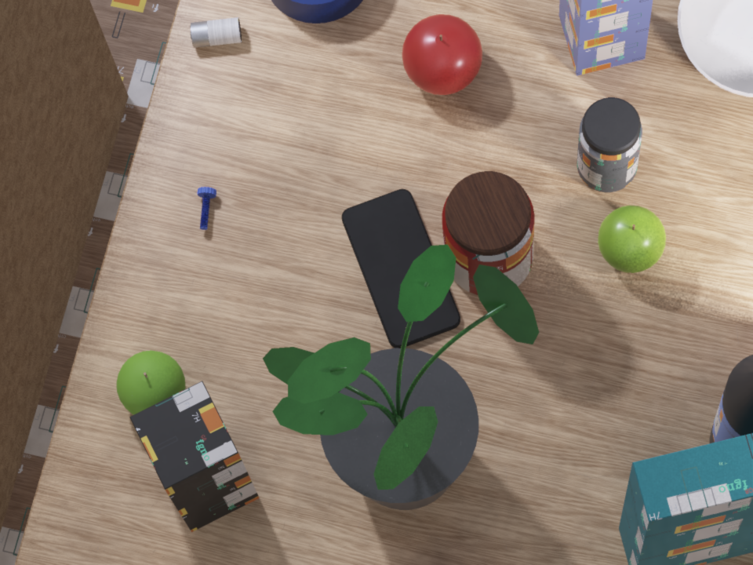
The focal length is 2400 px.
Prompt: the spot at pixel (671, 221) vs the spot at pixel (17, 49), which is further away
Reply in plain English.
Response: My answer is the spot at pixel (17, 49).

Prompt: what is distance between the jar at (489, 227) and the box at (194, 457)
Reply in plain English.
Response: They're about 0.36m apart.

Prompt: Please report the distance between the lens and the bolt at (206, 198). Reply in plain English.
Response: The bolt at (206, 198) sits about 2.42m away.

